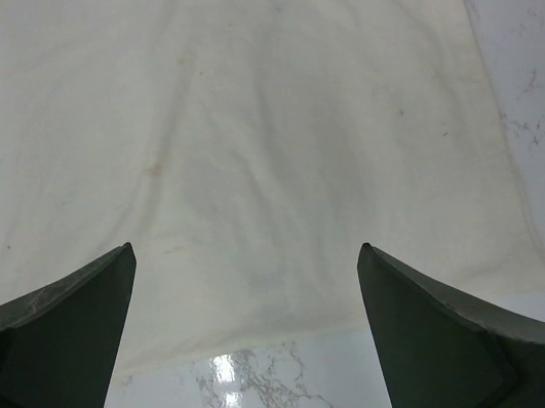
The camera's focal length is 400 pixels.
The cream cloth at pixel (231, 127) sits 32.2 centimetres from the camera.
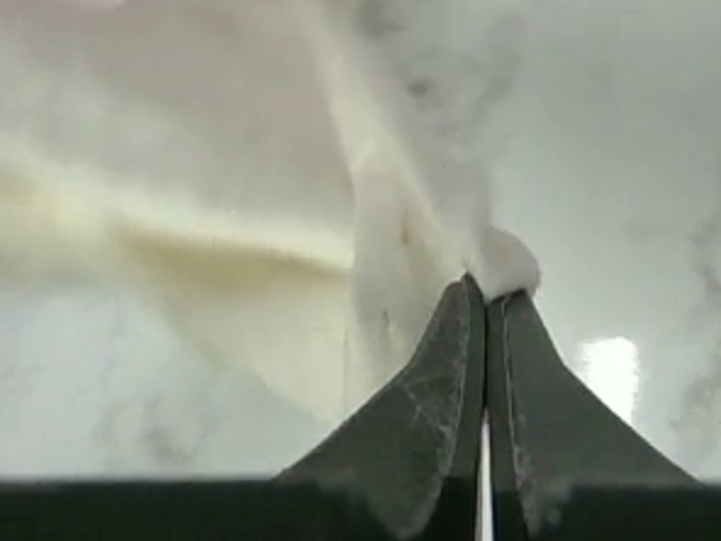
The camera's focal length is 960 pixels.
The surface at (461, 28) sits 52.4 centimetres from the camera.
